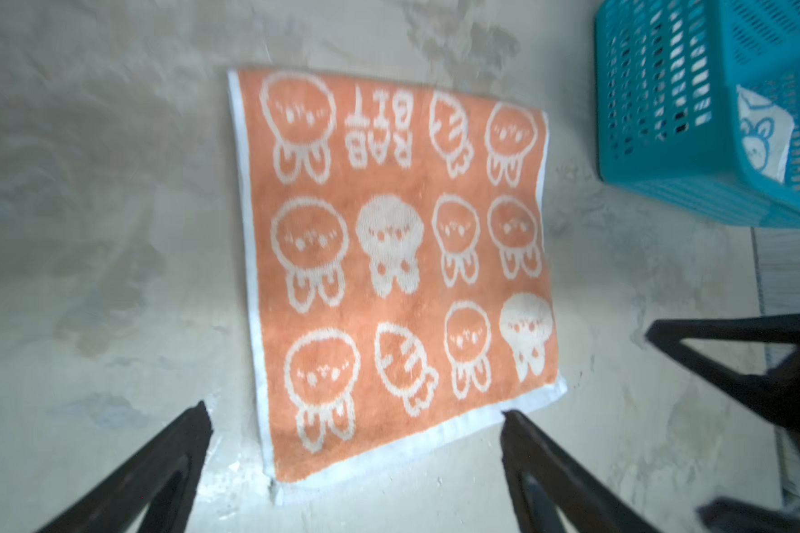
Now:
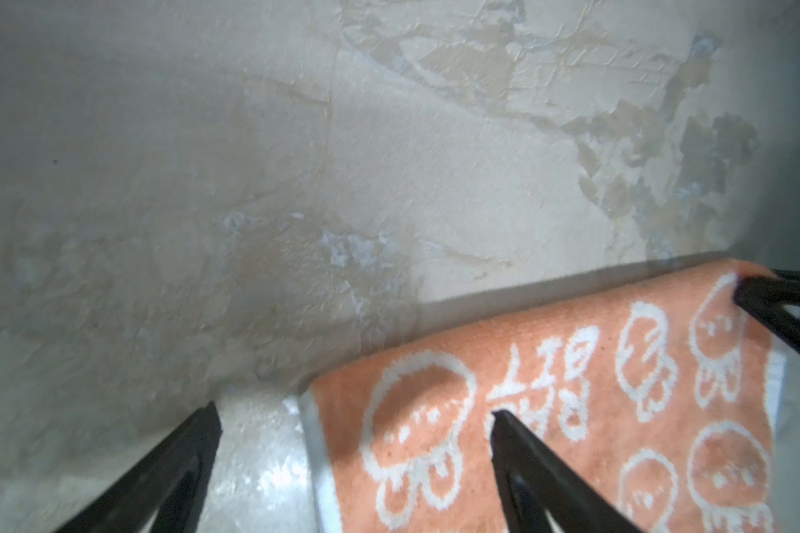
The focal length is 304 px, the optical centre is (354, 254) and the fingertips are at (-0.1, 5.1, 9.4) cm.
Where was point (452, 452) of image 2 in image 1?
[323, 147]
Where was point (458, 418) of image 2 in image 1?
[327, 128]
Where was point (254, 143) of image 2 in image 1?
out of view
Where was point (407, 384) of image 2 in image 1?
[290, 82]
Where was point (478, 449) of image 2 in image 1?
[341, 154]
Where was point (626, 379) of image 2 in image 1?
[437, 143]
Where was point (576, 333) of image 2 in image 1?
[398, 93]
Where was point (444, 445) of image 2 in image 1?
[318, 141]
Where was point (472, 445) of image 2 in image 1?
[337, 149]
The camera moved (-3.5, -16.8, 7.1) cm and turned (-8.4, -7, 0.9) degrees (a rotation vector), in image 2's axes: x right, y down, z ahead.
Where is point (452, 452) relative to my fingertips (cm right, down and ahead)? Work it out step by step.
Match in image 1: (323, 147)
Lens distortion: small
Without the rotation = (323, 147) rotated by (8.4, 7, -0.9) degrees = (357, 95)
Shift in y = 95 − 452 = -357 px
Pixels from centre = 95 − 254 = -159 px
Depth = (focal length × move down − pixels from centre × move ahead) / shift = (304 × (-16.8) − (-159) × 7.1) / (-357) = (-5107.2 − (-1128.9)) / (-357) = -3978.3 / (-357) = 11.1 cm
Right of the camera ≈ 3.6 cm
Down from the camera ≈ 6.8 cm
From the fingertips = (right, down, depth) − fingertips = (3.6, 6.8, 11.1) − (-0.1, 5.1, 9.4) = (3.7, 1.7, 1.7) cm
Between the fingers? no
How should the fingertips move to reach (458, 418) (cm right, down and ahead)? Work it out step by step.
Match in image 1: (327, 128)
Lens distortion: small
Without the rotation = (327, 128) rotated by (8.4, 7, -0.9) degrees = (361, 73)
Shift in y = 73 − 418 = -345 px
Pixels from centre = 73 − 254 = -181 px
Depth = (focal length × move down − pixels from centre × move ahead) / shift = (304 × (-16.8) − (-181) × 7.1) / (-345) = (-5107.2 − (-1285.1)) / (-345) = -3822.1 / (-345) = 11.1 cm
Right of the camera ≈ 3.8 cm
Down from the camera ≈ 5.6 cm
From the fingertips = (right, down, depth) − fingertips = (3.8, 5.6, 11.1) − (-0.1, 5.1, 9.4) = (3.9, 0.5, 1.7) cm
Between the fingers? maybe
